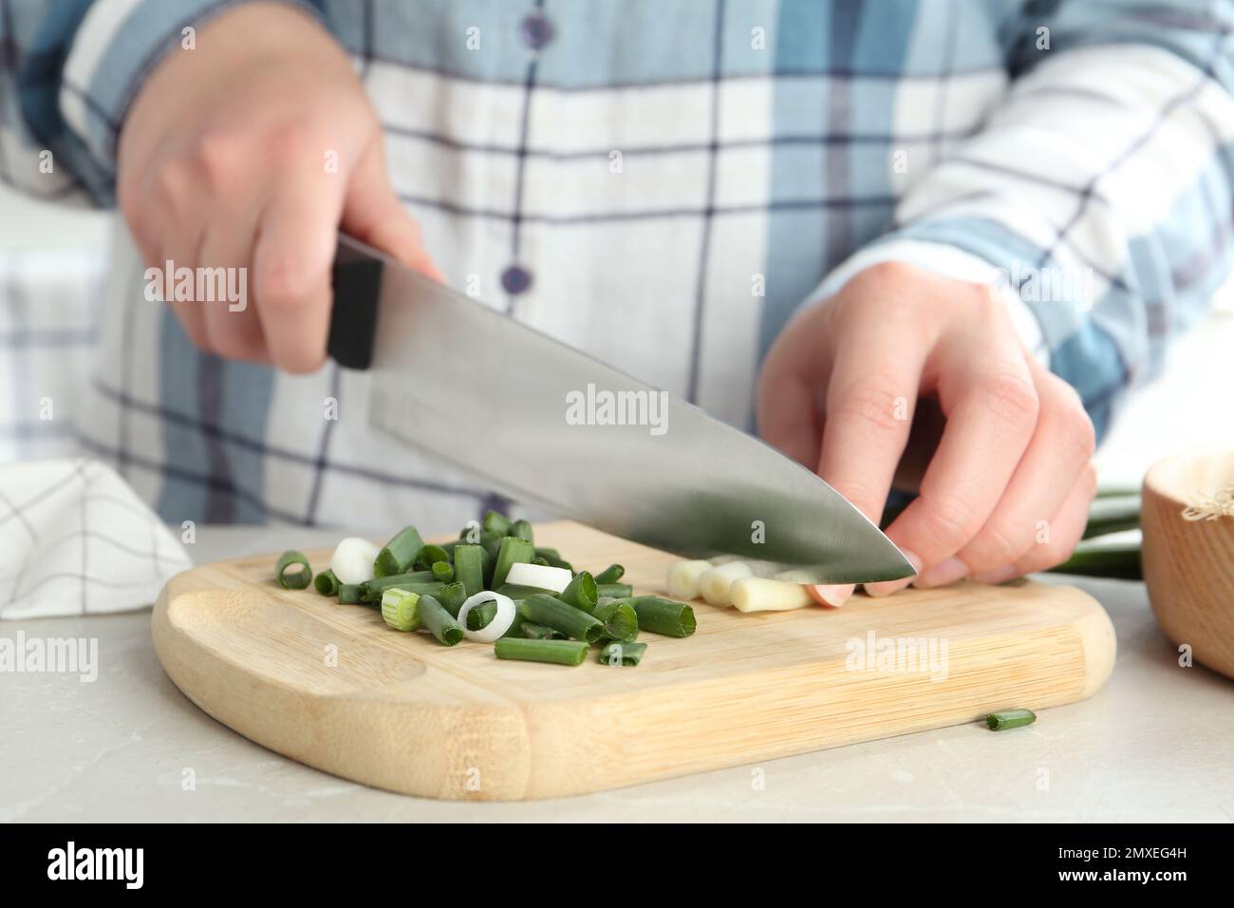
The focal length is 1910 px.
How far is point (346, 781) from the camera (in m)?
0.554
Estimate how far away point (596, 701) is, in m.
0.547
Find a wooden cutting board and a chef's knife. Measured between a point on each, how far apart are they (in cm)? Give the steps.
Wooden cutting board: pixel (605, 708), depth ≈ 54.7 cm
Chef's knife: pixel (581, 430), depth ≈ 68.0 cm
Gap across the image ≈ 8.2 cm
Depth gap = 68.0 - 54.7 = 13.3 cm
Total distance = sqrt(gap across the image^2 + depth gap^2) = sqrt(8.2^2 + 13.3^2) = 15.6 cm
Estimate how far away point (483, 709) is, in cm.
54.3
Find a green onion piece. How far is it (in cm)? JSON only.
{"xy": [542, 650], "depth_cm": 58.4}
